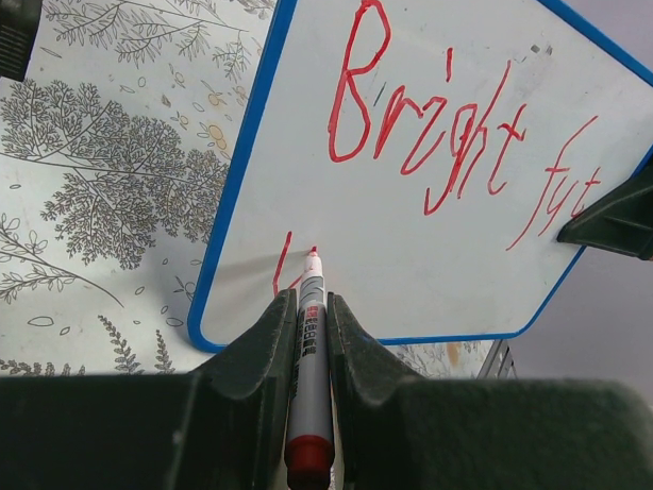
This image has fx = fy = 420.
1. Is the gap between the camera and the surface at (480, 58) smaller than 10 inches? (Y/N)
Y
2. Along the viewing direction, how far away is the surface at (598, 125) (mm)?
About 262 millimetres
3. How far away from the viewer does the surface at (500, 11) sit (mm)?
About 184 millimetres
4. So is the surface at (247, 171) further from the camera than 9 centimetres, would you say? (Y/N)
Y
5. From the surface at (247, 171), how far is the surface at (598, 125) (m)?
About 0.226 metres
